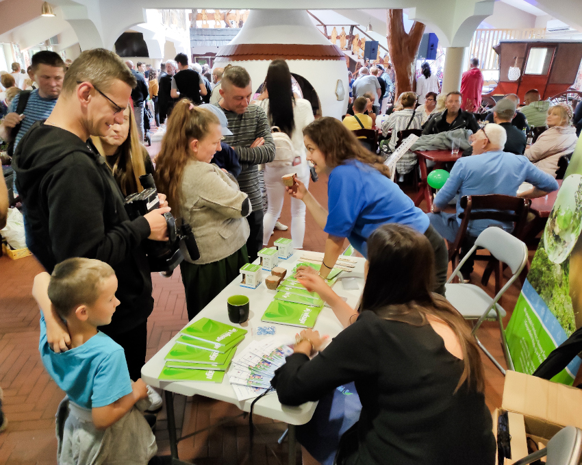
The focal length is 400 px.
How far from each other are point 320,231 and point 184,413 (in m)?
3.13

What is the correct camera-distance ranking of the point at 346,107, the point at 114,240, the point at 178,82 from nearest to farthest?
the point at 114,240 < the point at 178,82 < the point at 346,107

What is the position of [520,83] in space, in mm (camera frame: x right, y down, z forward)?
(7212, -4678, 12680)

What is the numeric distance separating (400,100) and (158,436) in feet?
21.4

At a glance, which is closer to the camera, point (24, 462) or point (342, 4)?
point (24, 462)

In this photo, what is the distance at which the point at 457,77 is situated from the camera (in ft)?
28.9

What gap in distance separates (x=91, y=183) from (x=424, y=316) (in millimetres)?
1190

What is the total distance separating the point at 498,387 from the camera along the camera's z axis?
261cm

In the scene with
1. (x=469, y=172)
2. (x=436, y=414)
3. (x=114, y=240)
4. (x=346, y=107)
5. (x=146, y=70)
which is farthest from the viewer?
(x=146, y=70)

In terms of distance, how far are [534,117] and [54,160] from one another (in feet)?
26.7

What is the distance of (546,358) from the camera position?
204 cm

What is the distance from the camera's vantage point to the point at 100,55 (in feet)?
4.63

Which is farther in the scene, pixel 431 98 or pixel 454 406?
pixel 431 98

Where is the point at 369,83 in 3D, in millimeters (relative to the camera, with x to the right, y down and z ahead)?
(1888, -3577, 9695)

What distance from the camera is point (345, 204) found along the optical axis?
80.4 inches

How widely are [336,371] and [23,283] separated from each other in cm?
386

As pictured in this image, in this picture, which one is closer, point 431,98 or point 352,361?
point 352,361

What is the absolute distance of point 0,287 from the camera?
3.84 meters

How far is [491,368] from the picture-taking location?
9.15ft

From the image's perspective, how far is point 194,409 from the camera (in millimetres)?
2432

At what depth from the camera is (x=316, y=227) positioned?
5262 mm

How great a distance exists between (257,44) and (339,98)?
2.15 meters

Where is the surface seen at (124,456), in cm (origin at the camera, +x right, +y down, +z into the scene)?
(-68, 91, 164)
